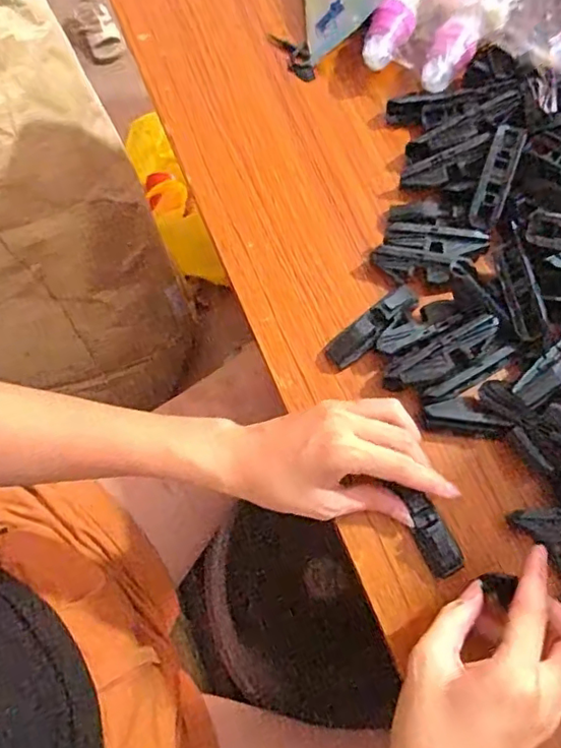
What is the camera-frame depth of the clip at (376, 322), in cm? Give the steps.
Edges: (329, 362), (414, 293)
Real span across the line of sight: about 7.4 cm
Apparent span = sqrt((414 - 329)^2 + (362 - 293)^2) = 109 px
Focal length: about 580 px
Depth = focal length * real span / apparent span = 580 * 7.4 / 109 = 39.4 cm
